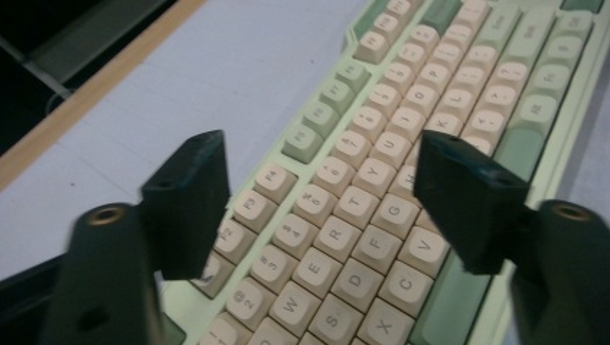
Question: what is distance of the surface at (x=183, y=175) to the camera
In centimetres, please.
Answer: About 8 centimetres

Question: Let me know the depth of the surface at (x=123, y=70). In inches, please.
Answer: About 15 inches

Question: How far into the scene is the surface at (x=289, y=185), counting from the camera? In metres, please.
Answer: About 0.17 metres

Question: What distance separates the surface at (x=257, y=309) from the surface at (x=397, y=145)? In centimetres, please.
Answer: About 11 centimetres

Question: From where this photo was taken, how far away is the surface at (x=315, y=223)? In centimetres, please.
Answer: About 16 centimetres

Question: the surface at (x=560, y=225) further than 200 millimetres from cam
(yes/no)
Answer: No

